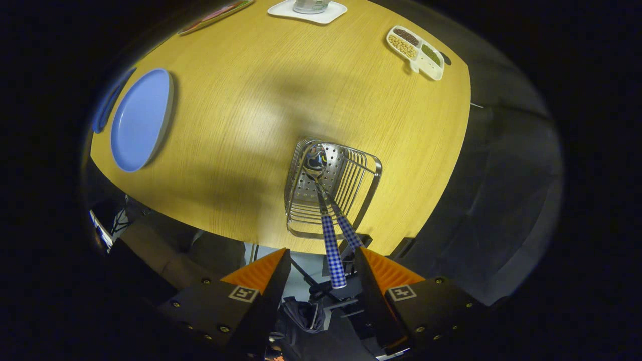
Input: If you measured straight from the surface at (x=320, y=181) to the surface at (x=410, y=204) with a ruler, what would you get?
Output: 20.3 centimeters
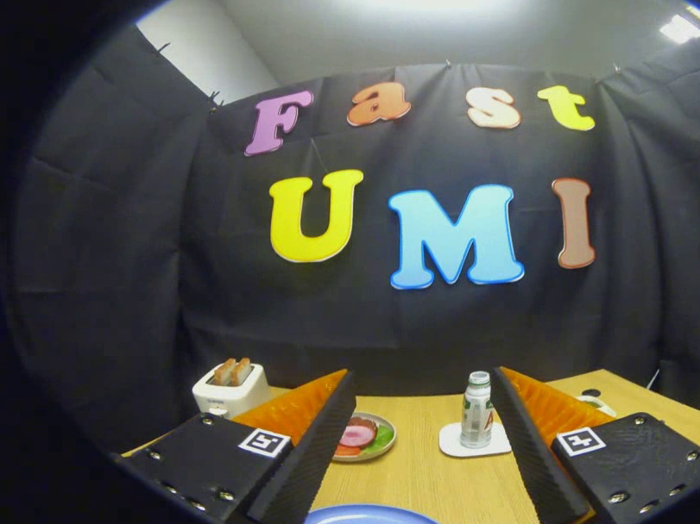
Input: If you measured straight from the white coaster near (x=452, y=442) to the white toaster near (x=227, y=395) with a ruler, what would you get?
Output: 42.7 centimeters
